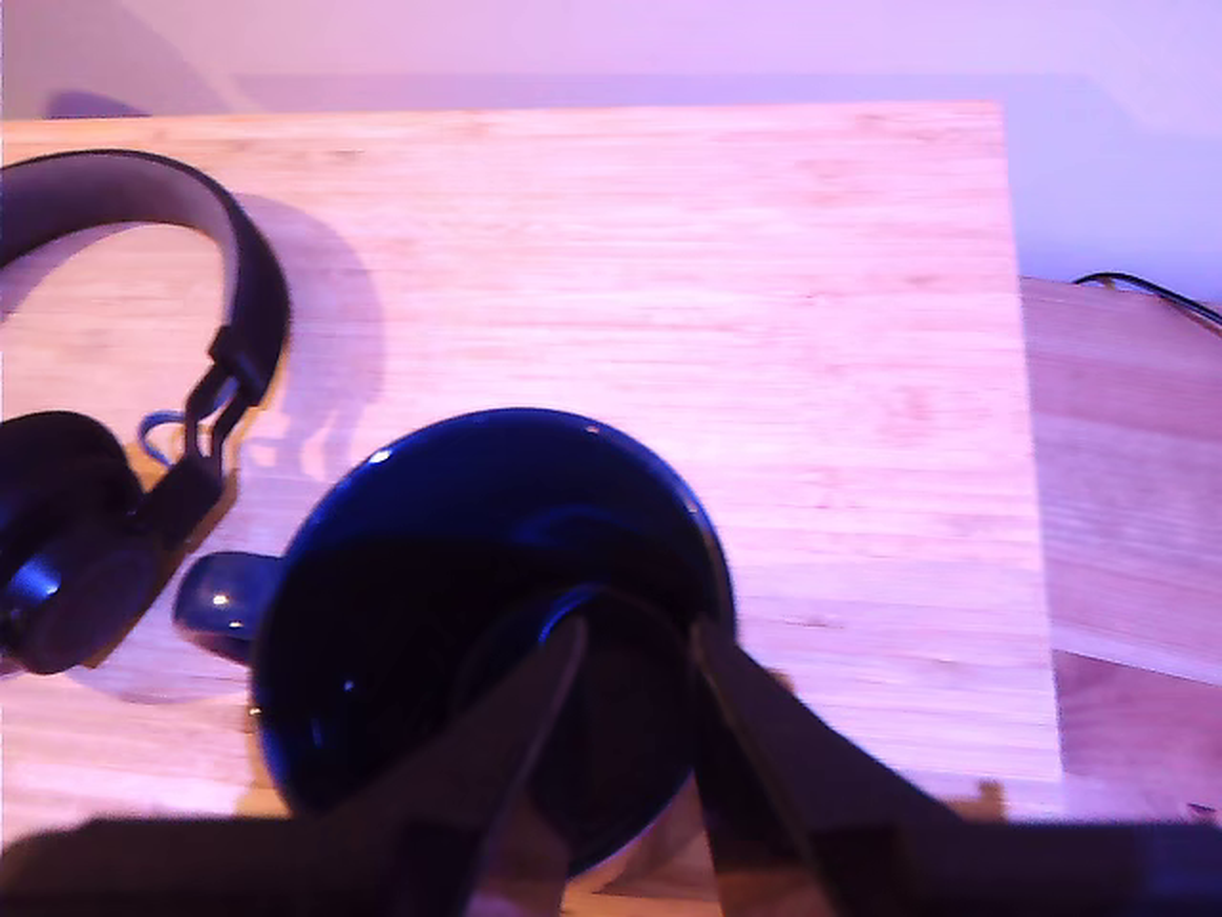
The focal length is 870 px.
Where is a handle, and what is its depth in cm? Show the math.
Location: (226, 591)
Endpoints: (205, 640), (244, 553)
Span in the image = sqrt((244 - 205)**2 + (640 - 553)**2) = 95 px
True span ~ 1.8 cm
Depth = focal length * true span / span in the image = 870 * 1.8 / 95 = 16.5 cm
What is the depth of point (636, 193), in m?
0.32
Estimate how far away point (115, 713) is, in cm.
25.3
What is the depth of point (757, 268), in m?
0.30
